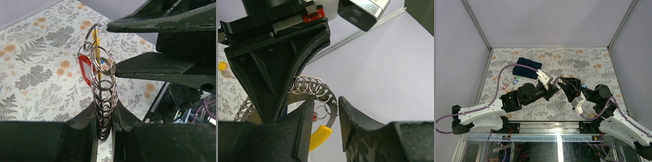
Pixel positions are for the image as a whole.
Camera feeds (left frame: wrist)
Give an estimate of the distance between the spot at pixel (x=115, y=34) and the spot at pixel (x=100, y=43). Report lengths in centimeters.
10.7 cm.
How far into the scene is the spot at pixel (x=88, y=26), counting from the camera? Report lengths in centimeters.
66.7 cm.
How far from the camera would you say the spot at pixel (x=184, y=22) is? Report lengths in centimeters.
8.3 cm.
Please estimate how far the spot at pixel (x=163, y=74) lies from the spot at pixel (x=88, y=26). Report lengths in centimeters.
64.6 cm.
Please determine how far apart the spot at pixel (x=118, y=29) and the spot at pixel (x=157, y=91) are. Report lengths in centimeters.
48.8 cm.
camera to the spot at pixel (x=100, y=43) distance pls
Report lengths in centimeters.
61.8 cm.
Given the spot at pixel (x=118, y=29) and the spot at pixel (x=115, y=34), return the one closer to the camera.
The spot at pixel (x=118, y=29).
